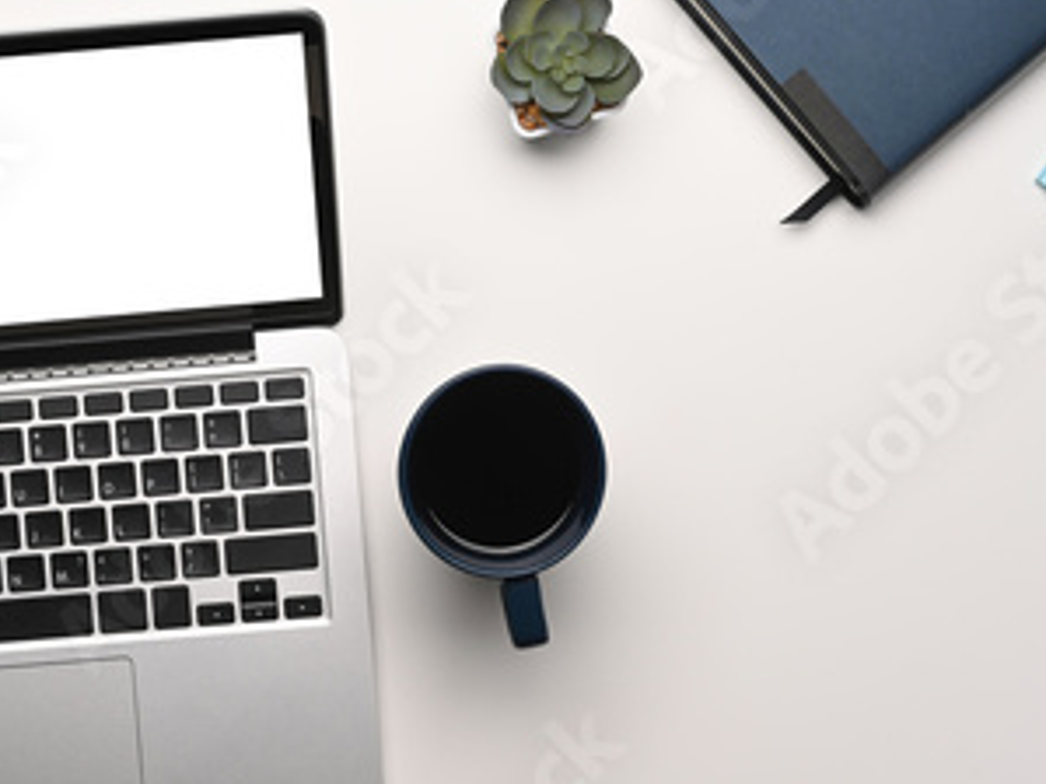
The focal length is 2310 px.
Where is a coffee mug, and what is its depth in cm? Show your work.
Location: (505, 481)
Edge pixels: (488, 365), (526, 645)
Apparent size = √((526 - 488)² + (645 - 365)²) = 283 px
Real size ≈ 11.6 cm
Distance = focal length × real size / apparent size = 2310 × 11.6 / 283 = 94.7 cm
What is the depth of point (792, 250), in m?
1.00
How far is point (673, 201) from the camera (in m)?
1.00
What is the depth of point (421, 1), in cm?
99.7
